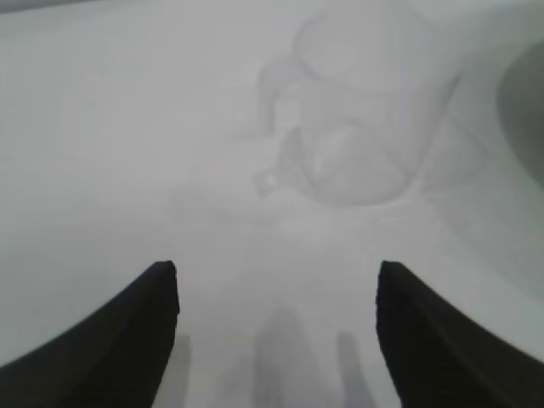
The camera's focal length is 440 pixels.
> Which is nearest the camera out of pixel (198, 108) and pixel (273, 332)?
pixel (273, 332)
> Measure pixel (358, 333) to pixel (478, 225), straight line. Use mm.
~80 mm
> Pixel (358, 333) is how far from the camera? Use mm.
~176 mm
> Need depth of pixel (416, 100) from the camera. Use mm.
~265 mm
